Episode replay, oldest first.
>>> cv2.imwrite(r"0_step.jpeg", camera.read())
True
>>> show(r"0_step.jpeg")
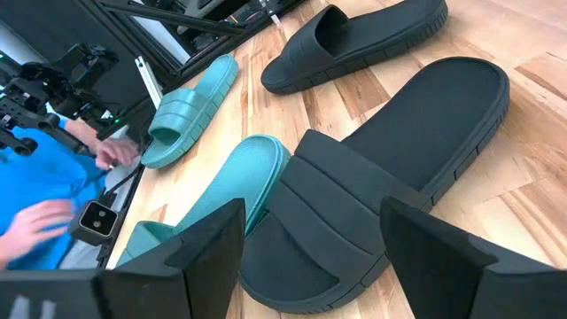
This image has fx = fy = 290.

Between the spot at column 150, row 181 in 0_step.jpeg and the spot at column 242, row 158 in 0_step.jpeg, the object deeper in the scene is the spot at column 150, row 181 in 0_step.jpeg.
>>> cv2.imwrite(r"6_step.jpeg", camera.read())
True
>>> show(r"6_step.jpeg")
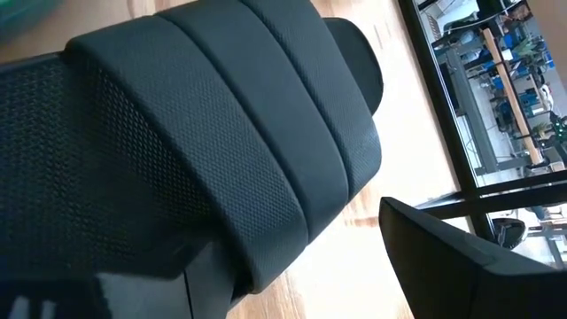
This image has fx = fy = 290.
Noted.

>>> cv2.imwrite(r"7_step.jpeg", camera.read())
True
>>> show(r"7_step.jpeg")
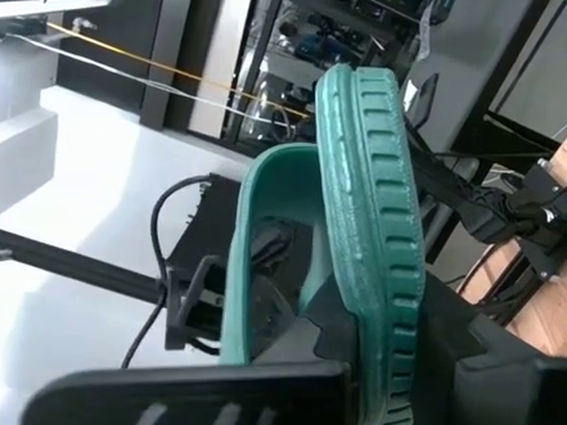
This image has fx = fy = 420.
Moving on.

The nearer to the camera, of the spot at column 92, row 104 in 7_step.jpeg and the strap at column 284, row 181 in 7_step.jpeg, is the strap at column 284, row 181 in 7_step.jpeg.
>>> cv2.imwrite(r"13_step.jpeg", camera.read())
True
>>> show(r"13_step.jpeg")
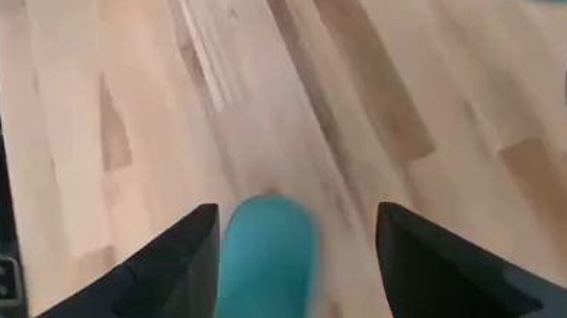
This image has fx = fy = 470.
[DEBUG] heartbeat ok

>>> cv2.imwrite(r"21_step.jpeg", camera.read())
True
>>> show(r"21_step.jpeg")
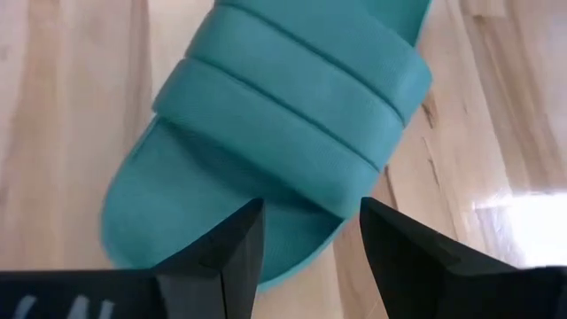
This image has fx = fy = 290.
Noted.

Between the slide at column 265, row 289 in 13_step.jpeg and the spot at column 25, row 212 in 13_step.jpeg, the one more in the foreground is the slide at column 265, row 289 in 13_step.jpeg.
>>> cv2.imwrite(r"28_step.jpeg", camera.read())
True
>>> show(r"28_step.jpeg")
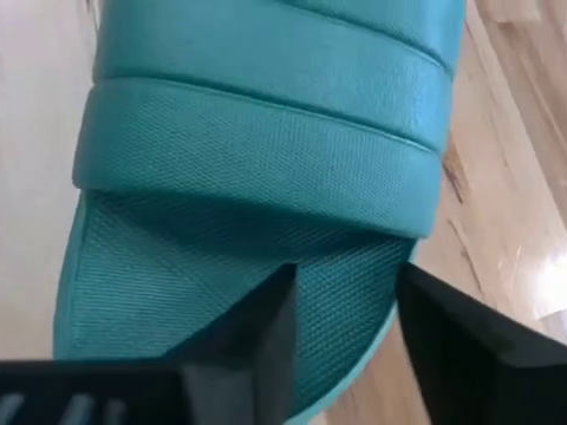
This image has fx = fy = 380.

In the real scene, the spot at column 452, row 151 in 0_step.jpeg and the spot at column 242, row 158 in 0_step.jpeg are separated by 191mm, point to point.
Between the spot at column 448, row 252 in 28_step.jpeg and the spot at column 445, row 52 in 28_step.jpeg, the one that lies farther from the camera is the spot at column 448, row 252 in 28_step.jpeg.
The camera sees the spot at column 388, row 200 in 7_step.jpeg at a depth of 84mm.
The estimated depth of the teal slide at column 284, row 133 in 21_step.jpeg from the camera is 117mm.
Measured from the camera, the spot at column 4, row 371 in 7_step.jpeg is 2562mm away.
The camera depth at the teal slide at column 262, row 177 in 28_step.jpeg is 86mm.
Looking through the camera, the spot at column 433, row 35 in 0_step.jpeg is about 310mm away.
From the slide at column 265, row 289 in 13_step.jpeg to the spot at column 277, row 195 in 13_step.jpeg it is 88mm.
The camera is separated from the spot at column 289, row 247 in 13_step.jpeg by 387mm.
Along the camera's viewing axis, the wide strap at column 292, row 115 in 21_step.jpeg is 117mm out.
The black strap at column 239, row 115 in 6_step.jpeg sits 78mm from the camera.
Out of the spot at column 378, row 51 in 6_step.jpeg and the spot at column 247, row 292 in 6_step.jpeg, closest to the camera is the spot at column 247, row 292 in 6_step.jpeg.
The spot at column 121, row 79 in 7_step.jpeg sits 3508mm from the camera.
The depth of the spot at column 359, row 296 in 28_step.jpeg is 99mm.
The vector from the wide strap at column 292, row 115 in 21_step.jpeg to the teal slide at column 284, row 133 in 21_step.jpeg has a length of 8mm.
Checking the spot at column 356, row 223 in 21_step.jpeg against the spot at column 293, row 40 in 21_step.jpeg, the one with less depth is the spot at column 293, row 40 in 21_step.jpeg.
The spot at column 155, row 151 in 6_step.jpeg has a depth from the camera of 70mm.
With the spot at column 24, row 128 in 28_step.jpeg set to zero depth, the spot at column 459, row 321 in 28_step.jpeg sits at -65mm.
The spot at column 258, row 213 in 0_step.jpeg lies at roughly 249mm from the camera.
